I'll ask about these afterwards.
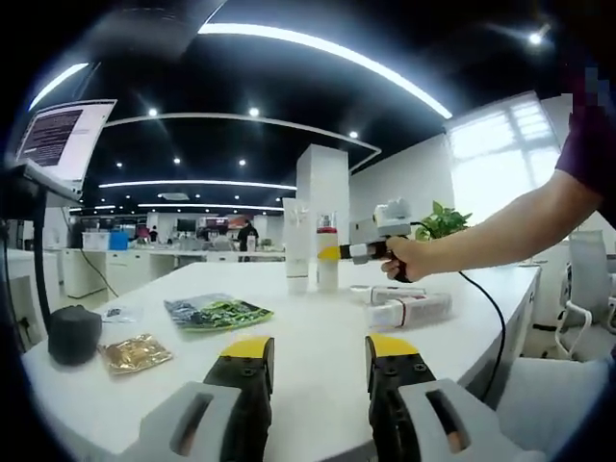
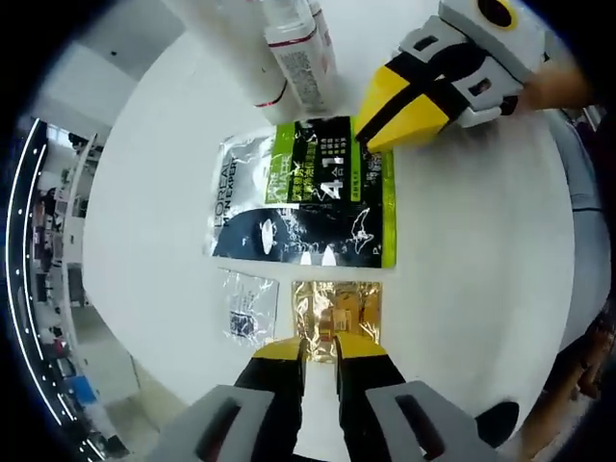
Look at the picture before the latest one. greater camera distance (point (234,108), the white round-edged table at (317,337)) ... Point (234,108).
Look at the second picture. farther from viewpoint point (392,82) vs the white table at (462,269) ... The white table at (462,269).
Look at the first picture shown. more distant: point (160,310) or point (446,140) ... Point (446,140).
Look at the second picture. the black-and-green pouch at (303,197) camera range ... 0.15 m.
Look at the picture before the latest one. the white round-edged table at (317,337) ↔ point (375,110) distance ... 2.89 m.
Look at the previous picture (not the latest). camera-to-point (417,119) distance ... 2.28 m.
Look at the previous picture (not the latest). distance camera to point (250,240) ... 3.03 m.
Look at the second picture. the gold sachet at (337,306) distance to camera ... 0.14 m.
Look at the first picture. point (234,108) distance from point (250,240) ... 1.99 m.
